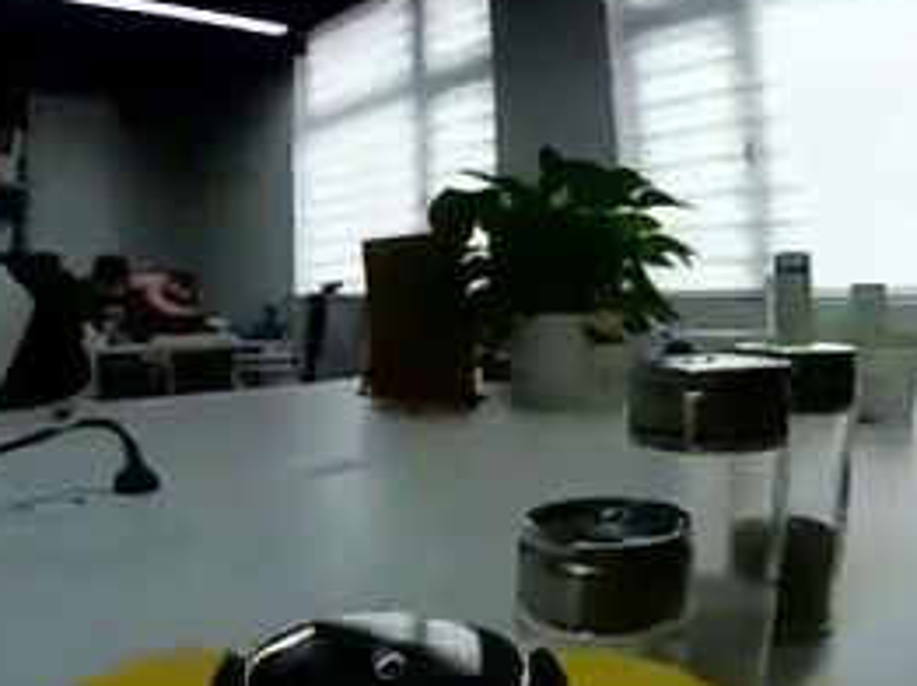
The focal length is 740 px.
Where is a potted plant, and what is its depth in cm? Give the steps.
Pixel: (561, 250)
Edge pixels: (473, 320), (668, 233)
Size in the image = sqrt((668 - 473)**2 + (320 - 233)**2) = 214 px
Actual size ~ 30.8 cm
Distance = focal length * actual size / size in the image = 740 * 30.8 / 214 = 106.5 cm
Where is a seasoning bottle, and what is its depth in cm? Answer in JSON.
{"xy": [708, 411], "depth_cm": 20.8}
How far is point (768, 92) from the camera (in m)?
2.31
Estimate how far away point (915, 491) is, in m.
0.45
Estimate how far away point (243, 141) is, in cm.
507.8
